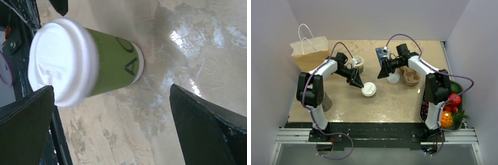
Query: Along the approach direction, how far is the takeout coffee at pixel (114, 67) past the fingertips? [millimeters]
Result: about 51mm
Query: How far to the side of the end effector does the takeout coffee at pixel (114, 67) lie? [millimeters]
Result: right 3mm
